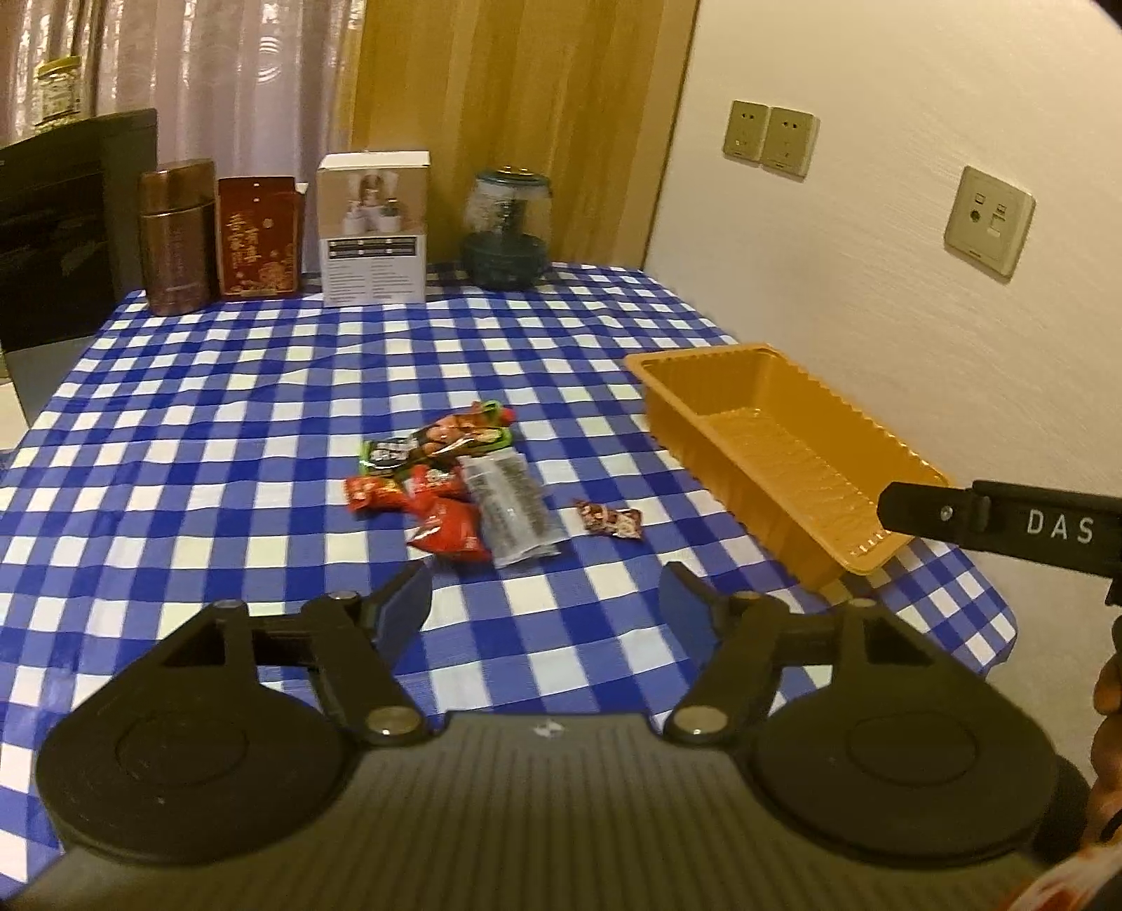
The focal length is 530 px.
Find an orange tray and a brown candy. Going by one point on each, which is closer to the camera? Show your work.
Orange tray: at (792, 460), depth ≈ 47.0 cm
Brown candy: at (602, 520), depth ≈ 35.3 cm
Depths: 35.3 < 47.0
Closer to the camera: brown candy
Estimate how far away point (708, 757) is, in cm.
5.3
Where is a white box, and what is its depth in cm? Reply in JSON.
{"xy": [372, 197], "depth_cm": 54.1}
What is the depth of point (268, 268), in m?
0.57
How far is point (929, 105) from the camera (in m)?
0.34
